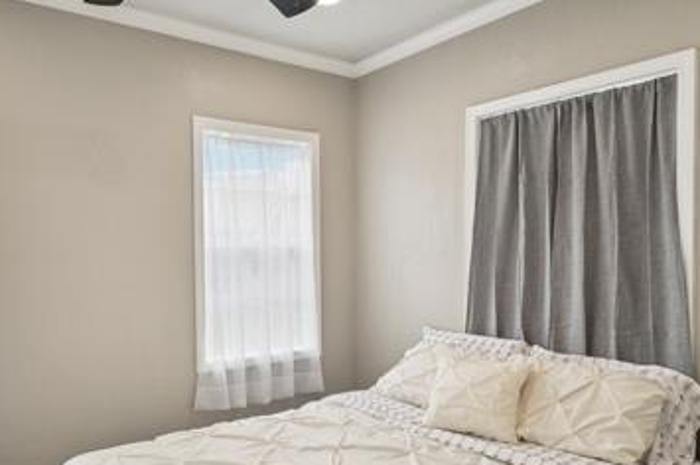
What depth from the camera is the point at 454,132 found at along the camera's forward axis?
341 cm

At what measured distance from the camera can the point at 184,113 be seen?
10.1ft

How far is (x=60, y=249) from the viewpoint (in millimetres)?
2550

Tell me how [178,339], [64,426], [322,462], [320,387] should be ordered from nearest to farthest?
1. [322,462]
2. [64,426]
3. [178,339]
4. [320,387]

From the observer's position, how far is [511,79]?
314 centimetres

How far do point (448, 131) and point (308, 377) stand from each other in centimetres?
183

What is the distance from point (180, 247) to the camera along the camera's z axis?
9.91 ft

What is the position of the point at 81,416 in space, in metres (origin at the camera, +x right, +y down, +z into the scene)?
(-1.43, 0.98, 2.59)

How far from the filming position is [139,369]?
9.25 ft

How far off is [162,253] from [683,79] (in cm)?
259

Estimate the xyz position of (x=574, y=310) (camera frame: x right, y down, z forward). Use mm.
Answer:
(1057, 389, 2792)

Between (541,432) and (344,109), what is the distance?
2521 mm

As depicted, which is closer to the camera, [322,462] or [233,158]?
[322,462]

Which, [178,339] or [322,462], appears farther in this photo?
[178,339]

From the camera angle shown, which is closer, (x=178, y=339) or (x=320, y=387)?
(x=178, y=339)

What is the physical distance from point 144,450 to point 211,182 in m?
1.65

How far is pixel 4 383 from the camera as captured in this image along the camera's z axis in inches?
91.7

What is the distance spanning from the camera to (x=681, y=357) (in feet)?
8.18

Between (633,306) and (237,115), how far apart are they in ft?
7.75

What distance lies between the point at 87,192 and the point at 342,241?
1.85m

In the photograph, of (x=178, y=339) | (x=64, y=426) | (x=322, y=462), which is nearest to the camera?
(x=322, y=462)

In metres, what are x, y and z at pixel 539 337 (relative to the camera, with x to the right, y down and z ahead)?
(0.95, 0.56, 2.96)

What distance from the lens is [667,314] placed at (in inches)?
100
